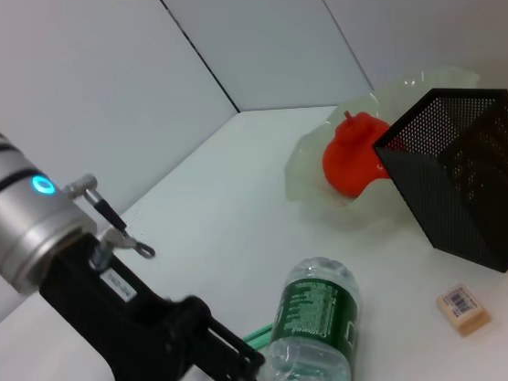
<question>Pulling a string tight with the bottle seen at [311, 348] as the anchor and the eraser as the far end, which way does it stretch in the image, right or left?</question>
<answer>right</answer>
<question>Cutting the print down the middle and keeping only the left piece, would you still have most of the eraser?</question>
<answer>no</answer>
